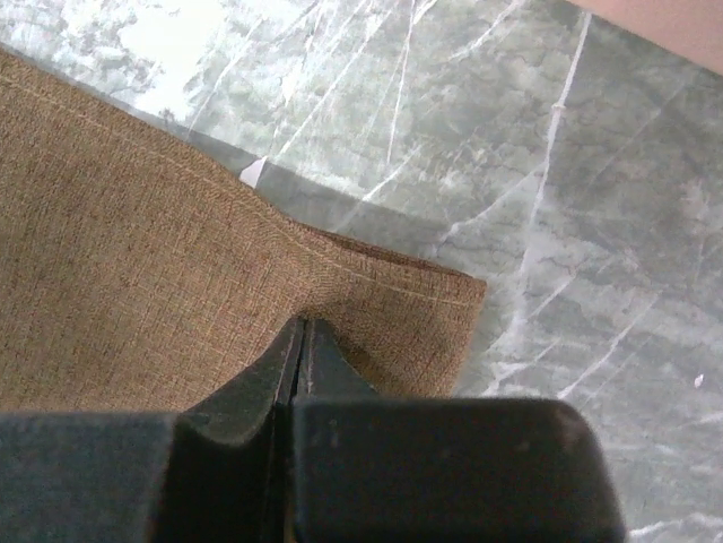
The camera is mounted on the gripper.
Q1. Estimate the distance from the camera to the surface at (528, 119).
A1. 14 cm

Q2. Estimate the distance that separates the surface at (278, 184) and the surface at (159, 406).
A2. 8 cm

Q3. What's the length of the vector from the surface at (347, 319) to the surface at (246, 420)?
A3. 8 cm

